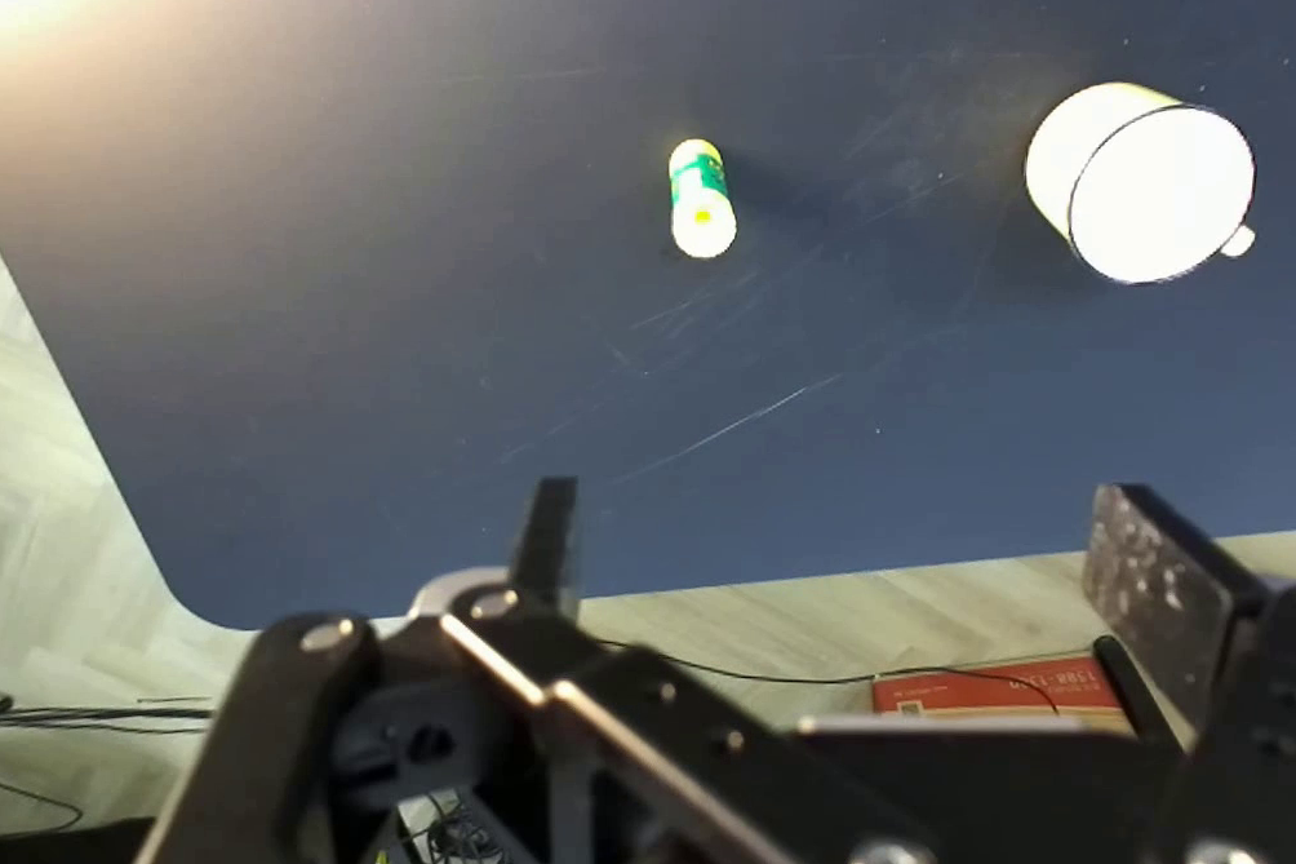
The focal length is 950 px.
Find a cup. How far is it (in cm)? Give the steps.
Position in the image: (1137, 155)
Edge pixels: (1139, 85), (1139, 282)
Apparent size = 282 − 85 = 197 px
Physical size ≈ 10.4 cm
Distance = focal length × physical size ÷ apparent size = 950 × 10.4 ÷ 197 = 50.2 cm
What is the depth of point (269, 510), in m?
0.698
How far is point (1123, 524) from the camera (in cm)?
14.9
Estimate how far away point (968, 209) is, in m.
0.585
